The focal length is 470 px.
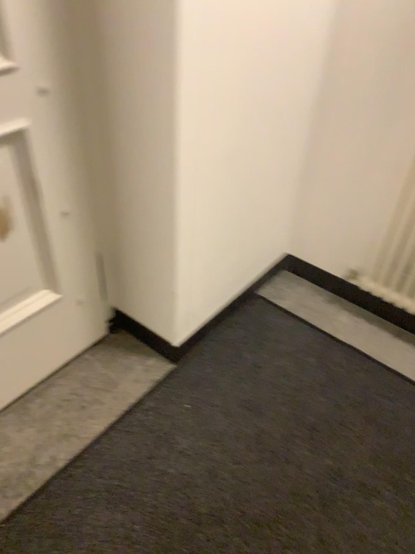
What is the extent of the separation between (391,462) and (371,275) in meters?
0.71

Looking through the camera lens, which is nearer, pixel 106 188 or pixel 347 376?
pixel 106 188

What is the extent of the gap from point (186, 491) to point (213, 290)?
70 cm

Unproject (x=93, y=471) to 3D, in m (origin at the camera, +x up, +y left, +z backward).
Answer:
(-0.58, 0.34, -1.41)

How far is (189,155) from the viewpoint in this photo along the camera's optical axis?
1274 millimetres

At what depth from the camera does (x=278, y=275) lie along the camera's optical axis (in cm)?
215

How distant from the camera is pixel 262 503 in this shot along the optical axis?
1.36 metres

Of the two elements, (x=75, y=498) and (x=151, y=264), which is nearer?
(x=75, y=498)

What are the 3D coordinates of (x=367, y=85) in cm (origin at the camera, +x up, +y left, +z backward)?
(64, -53, -155)

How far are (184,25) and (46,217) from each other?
0.64 metres

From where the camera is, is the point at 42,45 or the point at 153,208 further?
the point at 153,208

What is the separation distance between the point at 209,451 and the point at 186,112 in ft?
3.30

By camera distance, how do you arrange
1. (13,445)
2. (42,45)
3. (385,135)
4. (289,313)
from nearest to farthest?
(42,45) < (13,445) < (385,135) < (289,313)

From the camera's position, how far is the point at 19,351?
1497 mm

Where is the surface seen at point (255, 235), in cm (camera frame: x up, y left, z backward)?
(16, -19, -184)

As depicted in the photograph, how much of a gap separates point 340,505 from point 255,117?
1183 millimetres

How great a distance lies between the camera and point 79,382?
1.66 m

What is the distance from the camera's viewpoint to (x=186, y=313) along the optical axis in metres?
1.67

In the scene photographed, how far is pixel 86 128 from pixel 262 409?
106 cm

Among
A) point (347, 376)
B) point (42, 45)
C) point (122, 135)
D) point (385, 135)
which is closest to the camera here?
point (42, 45)

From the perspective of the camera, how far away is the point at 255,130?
4.89ft

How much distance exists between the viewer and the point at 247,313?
1.96 m

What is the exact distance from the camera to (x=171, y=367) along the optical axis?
1726 millimetres
